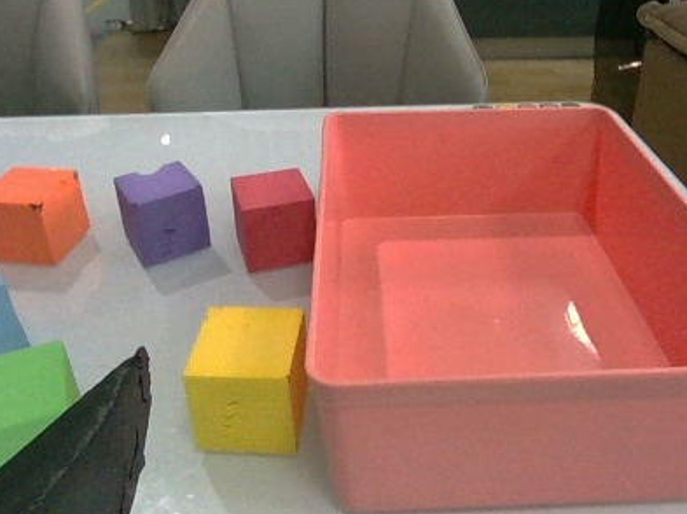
fingertips to the yellow cube near (247, 380) = 12 in
the pink bin near (544, 455) target offset from the fingertips = right by 3 in / down by 8 in / forward by 6 in
